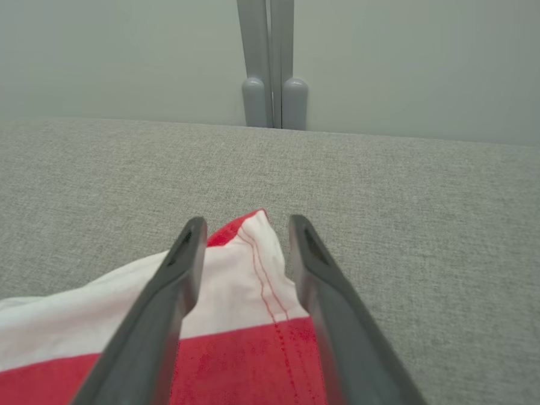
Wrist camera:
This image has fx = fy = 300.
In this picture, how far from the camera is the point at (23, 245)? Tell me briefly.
Roughly 16.1 centimetres.
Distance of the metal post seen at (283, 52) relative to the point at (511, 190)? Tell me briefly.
I get 35.4 centimetres.
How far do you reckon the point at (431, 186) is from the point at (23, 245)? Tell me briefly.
Somewhere around 24.6 centimetres.
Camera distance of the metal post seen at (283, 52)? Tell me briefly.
43.7 centimetres from the camera.
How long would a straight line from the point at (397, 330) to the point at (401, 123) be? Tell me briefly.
roughly 43.8 centimetres
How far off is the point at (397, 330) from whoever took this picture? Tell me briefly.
Maybe 13.2 centimetres.
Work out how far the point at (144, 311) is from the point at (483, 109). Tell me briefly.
Looks like 53.4 centimetres.
